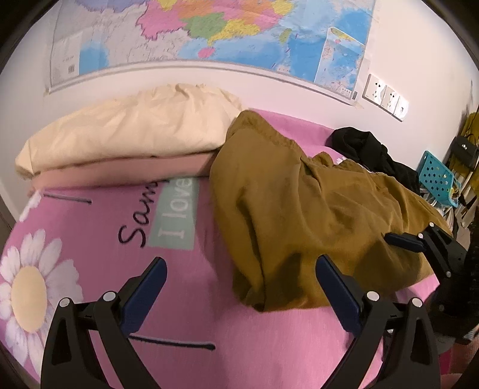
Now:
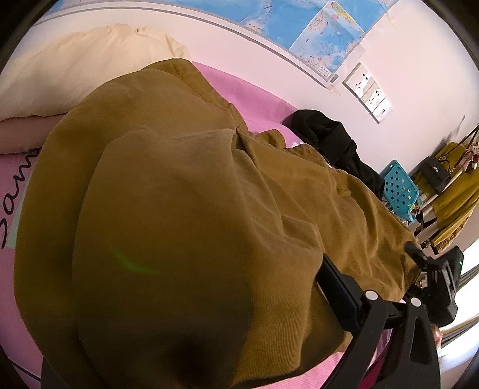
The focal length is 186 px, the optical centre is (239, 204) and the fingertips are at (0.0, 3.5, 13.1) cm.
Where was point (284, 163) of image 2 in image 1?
[337, 177]
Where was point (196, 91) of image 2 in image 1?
[266, 137]
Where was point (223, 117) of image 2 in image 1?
[290, 153]
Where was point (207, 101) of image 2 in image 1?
[275, 143]
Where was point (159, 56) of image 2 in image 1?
[230, 111]
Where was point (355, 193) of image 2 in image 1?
[391, 188]
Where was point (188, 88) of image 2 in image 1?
[261, 135]
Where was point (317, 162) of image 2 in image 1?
[358, 170]
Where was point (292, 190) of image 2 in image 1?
[347, 193]
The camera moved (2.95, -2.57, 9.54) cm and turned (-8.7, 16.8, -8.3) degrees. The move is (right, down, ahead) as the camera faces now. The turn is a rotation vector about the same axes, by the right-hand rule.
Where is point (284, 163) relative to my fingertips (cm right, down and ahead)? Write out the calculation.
In image 1: (337, 177)
Lens distortion: too large to triangulate
Estimated depth ≈ 16.9 cm
Right of the camera ≈ 4.3 cm
Down from the camera ≈ -3.9 cm
From the fingertips = (right, down, depth) - fingertips = (4.3, -3.9, 16.9) - (0.0, 3.5, 13.1) = (4.3, -7.4, 3.8) cm
Between the fingers? no
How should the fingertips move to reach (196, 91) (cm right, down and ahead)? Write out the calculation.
In image 1: (266, 137)
Lens distortion: too large to triangulate
Estimated depth ≈ 16.2 cm
Right of the camera ≈ -4.4 cm
Down from the camera ≈ -11.7 cm
From the fingertips = (right, down, depth) - fingertips = (-4.4, -11.7, 16.2) - (0.0, 3.5, 13.1) = (-4.4, -15.2, 3.1) cm
Between the fingers? no
